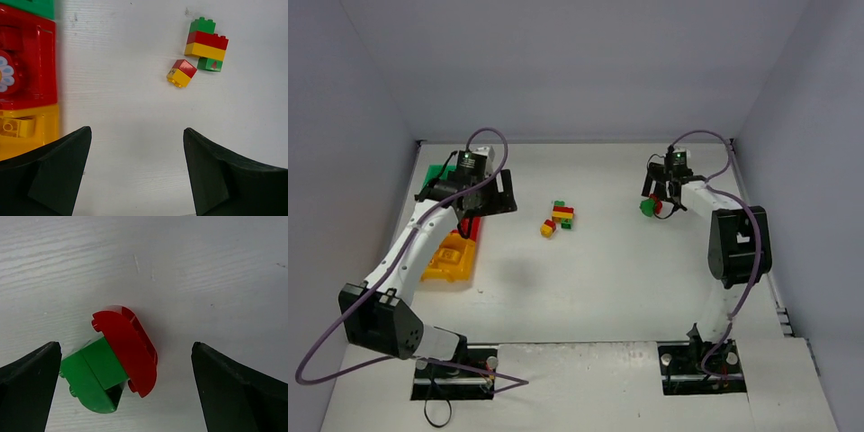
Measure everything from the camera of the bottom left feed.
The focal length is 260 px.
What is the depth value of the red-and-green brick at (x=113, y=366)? Its depth is about 171 mm.
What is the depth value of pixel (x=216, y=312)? Its depth is about 193 mm.
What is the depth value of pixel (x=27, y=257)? Its depth is about 193 mm.
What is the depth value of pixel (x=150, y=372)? Its depth is about 170 mm.
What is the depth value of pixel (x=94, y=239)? Its depth is about 188 mm.
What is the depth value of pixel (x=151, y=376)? Its depth is about 171 mm.
